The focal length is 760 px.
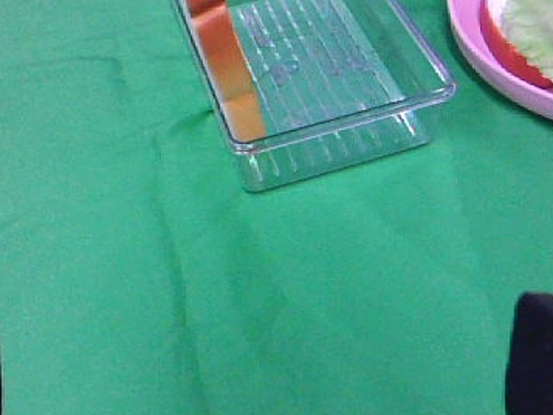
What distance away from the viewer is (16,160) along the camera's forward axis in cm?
47.4

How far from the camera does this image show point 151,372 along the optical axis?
1.268ft

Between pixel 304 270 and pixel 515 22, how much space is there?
0.719ft

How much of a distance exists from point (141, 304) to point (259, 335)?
0.215ft

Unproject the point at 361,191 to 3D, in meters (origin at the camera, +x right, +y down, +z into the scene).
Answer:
(0.050, -0.010, 0.448)

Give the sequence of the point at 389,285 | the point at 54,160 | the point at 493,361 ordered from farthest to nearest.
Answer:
the point at 54,160, the point at 389,285, the point at 493,361

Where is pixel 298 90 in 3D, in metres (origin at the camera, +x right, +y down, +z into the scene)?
(0.014, -0.077, 0.498)

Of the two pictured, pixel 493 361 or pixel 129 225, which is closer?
pixel 493 361

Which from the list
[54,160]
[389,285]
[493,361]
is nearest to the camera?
[493,361]

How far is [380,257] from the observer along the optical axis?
421 mm

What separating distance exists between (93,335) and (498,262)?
0.710ft

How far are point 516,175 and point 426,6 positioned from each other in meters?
0.160

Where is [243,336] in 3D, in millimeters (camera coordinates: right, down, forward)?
(-17, 66, 396)

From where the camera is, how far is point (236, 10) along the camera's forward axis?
0.551 meters

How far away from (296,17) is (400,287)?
0.228 meters

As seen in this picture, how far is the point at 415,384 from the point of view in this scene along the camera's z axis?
37.8 cm

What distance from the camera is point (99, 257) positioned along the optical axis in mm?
428

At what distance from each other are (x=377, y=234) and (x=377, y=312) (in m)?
0.048

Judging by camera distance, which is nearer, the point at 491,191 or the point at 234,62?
the point at 234,62

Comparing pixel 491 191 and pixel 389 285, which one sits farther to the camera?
pixel 491 191

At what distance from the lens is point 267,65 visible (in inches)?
20.24

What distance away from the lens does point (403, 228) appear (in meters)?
0.431

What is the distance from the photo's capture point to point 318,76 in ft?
1.658
